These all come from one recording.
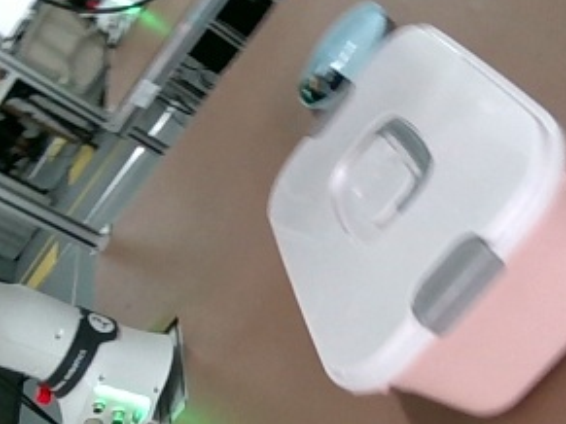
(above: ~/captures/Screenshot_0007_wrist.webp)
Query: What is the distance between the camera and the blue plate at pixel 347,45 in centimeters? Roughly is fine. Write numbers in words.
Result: One hundred sixteen centimetres
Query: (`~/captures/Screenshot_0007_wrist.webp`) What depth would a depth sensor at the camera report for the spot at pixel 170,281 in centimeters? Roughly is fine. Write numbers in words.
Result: One hundred thirty-one centimetres
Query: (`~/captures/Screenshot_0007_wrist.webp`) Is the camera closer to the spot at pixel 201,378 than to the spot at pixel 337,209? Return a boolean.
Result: False
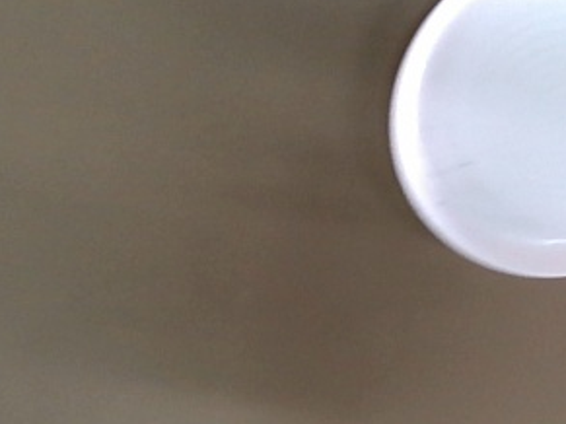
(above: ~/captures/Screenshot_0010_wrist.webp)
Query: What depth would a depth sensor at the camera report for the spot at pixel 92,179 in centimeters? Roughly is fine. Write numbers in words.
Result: Forty-six centimetres
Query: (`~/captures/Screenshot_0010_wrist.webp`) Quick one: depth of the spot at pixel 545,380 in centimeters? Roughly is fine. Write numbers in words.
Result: Forty-seven centimetres
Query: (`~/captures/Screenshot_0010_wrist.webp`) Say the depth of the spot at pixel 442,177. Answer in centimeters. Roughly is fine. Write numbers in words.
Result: Forty-two centimetres
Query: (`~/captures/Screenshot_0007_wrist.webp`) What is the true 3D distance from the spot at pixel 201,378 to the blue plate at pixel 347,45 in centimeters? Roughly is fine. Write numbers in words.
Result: Fifty-three centimetres
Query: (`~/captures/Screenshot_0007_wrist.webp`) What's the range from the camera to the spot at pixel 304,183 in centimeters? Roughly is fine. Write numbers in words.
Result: Seventy-one centimetres
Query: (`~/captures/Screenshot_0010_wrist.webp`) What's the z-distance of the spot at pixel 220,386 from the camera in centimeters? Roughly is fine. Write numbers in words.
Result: Fifty-one centimetres
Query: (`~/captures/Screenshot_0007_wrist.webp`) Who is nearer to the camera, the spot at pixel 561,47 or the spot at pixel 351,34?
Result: The spot at pixel 561,47
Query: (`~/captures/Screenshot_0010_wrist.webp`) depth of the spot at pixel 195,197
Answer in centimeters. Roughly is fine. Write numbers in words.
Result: Forty-five centimetres
